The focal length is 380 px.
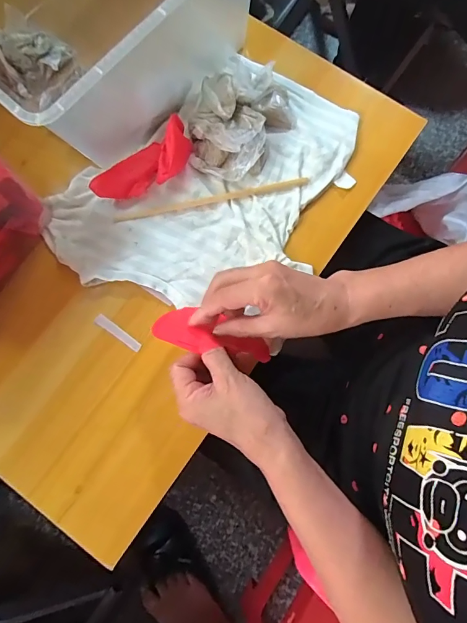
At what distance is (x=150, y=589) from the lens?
32.18 inches

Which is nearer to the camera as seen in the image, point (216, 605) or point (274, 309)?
point (274, 309)

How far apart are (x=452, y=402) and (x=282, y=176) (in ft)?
1.010

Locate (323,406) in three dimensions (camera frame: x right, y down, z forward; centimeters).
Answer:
(10.7, 11.0, 44.9)

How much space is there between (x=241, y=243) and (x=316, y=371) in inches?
7.01

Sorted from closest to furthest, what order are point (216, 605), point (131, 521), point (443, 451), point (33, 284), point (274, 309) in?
point (443, 451) → point (274, 309) → point (131, 521) → point (33, 284) → point (216, 605)

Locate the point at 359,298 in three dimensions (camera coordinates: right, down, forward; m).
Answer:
(0.115, -0.013, 0.338)

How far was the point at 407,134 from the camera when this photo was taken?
43.4 cm

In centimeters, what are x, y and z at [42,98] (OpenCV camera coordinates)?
(-23.6, -26.7, 48.9)

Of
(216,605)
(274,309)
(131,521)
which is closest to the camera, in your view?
(274,309)

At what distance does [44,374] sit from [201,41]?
428 mm

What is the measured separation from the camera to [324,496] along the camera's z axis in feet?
1.037

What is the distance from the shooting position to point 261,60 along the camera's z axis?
46.4cm

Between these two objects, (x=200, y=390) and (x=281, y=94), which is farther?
(x=281, y=94)

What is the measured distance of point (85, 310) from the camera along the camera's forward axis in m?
0.449

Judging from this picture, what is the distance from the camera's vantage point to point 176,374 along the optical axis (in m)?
0.355

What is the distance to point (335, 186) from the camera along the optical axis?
433 millimetres

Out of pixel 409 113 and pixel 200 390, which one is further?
pixel 409 113

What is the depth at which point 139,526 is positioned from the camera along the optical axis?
400 millimetres

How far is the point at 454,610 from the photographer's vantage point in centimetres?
19.6

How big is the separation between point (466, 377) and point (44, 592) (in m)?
0.834

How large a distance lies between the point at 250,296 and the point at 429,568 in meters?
0.214

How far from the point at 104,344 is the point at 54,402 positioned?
0.077 metres
